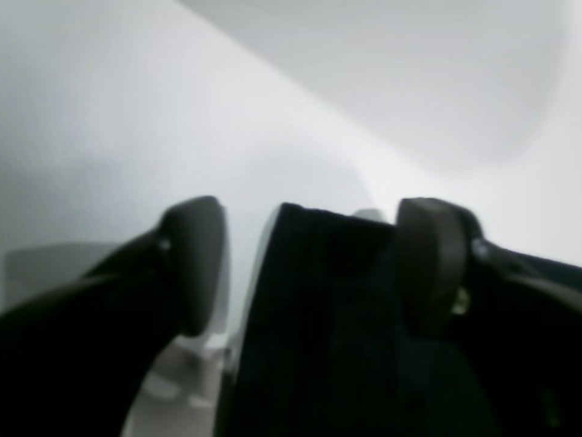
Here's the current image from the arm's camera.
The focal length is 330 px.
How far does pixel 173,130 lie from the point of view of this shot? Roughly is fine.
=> approximately 12 cm
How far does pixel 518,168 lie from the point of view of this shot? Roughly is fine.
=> approximately 13 cm
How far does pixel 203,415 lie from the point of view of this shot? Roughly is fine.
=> approximately 12 cm
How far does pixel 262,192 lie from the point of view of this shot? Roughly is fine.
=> approximately 12 cm
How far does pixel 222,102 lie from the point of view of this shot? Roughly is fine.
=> approximately 12 cm
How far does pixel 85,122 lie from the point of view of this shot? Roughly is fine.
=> approximately 12 cm
